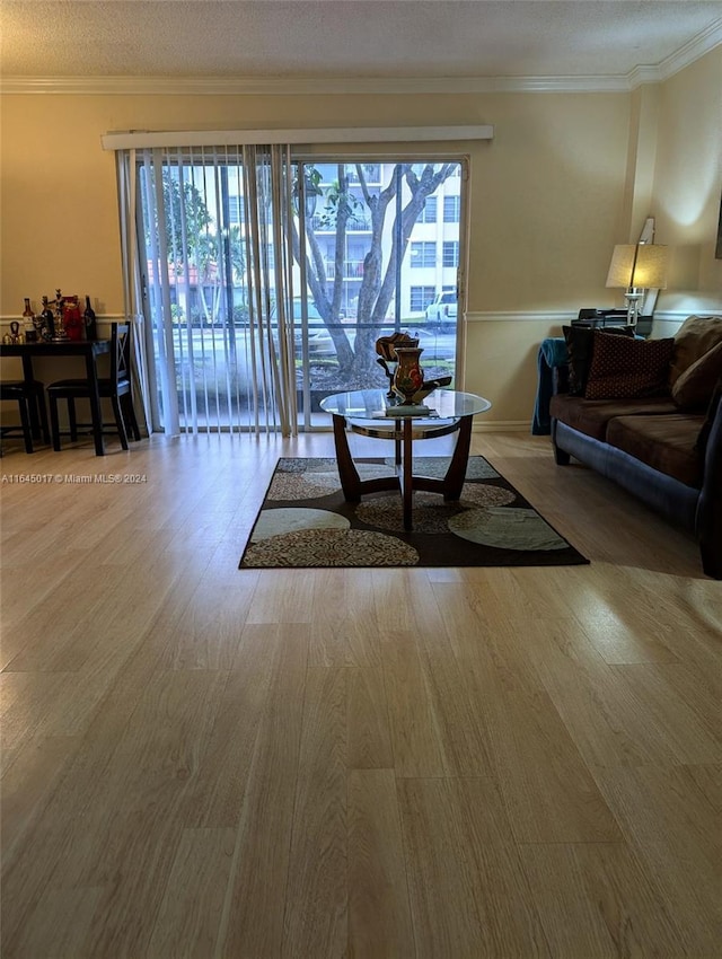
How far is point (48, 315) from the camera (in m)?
5.152
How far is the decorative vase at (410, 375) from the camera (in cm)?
331.1
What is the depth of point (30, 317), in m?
5.195
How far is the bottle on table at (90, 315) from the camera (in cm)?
524.6
